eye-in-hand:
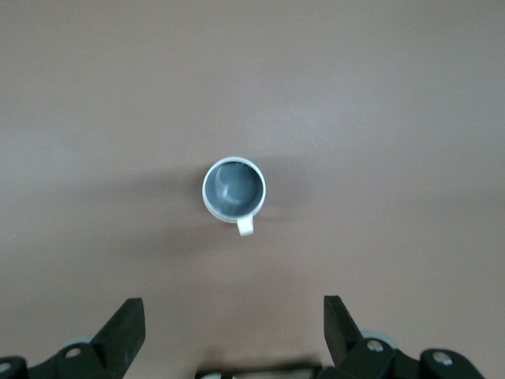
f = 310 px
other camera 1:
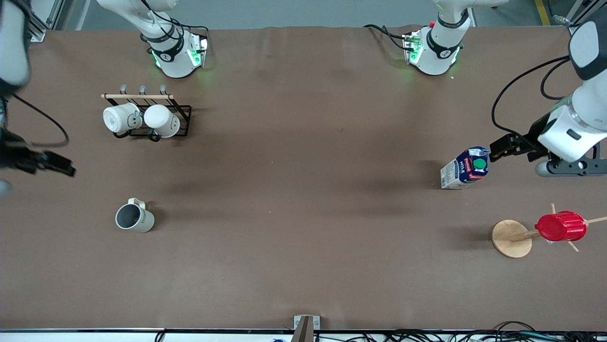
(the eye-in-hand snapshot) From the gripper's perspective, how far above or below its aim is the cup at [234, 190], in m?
Up 0.022 metres.
